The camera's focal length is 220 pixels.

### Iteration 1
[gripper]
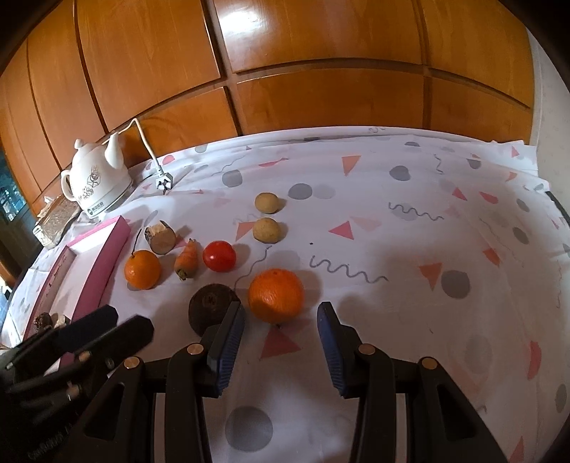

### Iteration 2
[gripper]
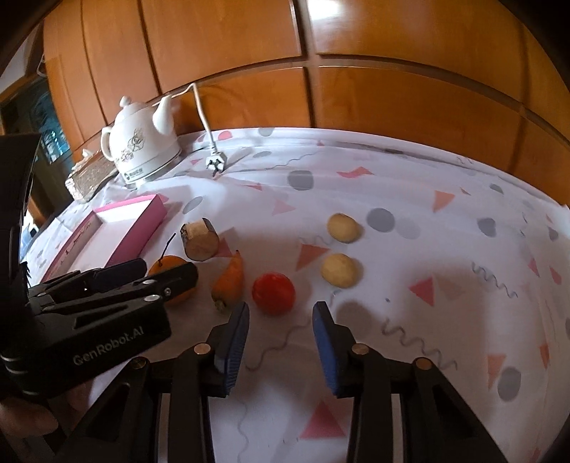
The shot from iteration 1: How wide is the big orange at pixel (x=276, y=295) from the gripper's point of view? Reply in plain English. The span of the big orange at pixel (x=276, y=295) from edge to edge is 3.9 centimeters.
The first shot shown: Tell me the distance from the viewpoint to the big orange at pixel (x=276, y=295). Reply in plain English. The depth of the big orange at pixel (x=276, y=295) is 13.7 centimeters.
